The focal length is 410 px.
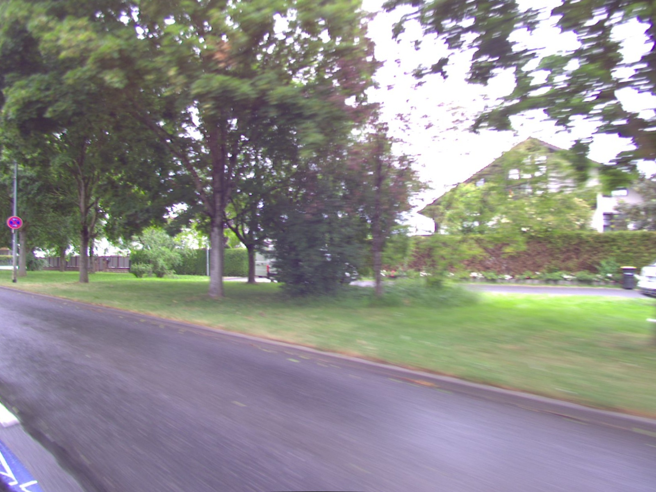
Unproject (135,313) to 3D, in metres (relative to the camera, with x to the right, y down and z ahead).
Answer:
(-4.87, 1.65, 10.22)

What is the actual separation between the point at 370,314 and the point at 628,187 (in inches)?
240

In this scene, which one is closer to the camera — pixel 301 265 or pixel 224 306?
pixel 224 306

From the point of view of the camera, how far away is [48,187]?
22139 mm

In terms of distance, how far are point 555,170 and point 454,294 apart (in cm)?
416

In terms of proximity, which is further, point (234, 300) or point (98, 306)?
point (234, 300)

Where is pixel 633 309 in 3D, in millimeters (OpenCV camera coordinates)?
(8441, 1698, 11494)

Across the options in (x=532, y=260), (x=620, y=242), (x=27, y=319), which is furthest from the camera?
(x=532, y=260)

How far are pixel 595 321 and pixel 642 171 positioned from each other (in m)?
3.18

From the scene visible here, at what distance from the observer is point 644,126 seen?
240 inches

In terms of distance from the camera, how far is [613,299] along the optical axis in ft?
49.6

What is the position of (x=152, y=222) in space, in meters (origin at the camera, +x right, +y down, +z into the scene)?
(-5.89, -0.79, 13.58)

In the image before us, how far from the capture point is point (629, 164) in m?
6.95

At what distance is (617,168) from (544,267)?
1700 centimetres

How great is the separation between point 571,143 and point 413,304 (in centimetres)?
499

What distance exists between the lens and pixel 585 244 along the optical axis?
75.1 ft

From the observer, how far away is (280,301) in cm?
1360

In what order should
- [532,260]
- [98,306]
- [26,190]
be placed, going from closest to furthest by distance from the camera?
1. [98,306]
2. [26,190]
3. [532,260]

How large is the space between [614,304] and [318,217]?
10.1 m

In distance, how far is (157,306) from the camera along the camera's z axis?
38.9 feet

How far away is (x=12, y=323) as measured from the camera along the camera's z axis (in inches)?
368

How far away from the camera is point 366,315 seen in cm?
979

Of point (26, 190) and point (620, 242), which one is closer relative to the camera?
point (26, 190)
